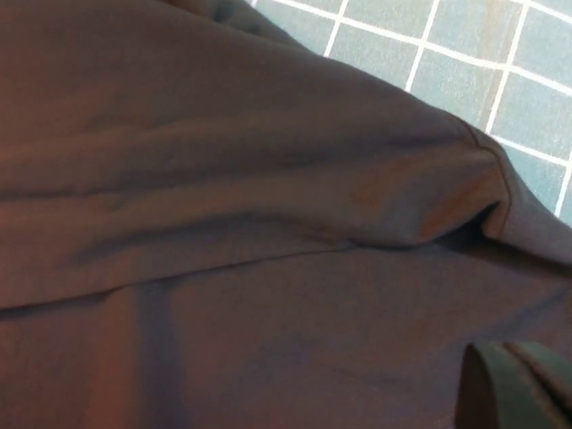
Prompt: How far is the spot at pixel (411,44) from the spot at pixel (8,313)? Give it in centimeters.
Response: approx. 26.1 cm

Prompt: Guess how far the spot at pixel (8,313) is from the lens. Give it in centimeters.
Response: approx. 31.9 cm

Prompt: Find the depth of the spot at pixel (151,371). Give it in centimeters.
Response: approx. 30.9 cm

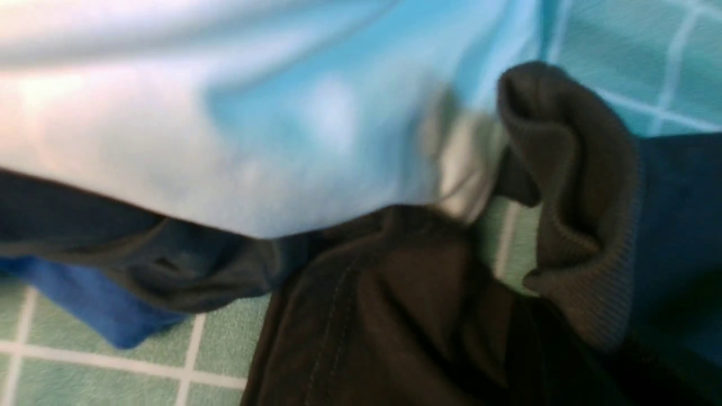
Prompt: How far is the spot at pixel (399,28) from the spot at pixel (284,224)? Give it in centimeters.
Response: approx. 4.7 cm

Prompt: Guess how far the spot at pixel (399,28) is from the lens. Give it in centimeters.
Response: approx. 10.5 cm

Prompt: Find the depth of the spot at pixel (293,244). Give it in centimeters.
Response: approx. 13.2 cm

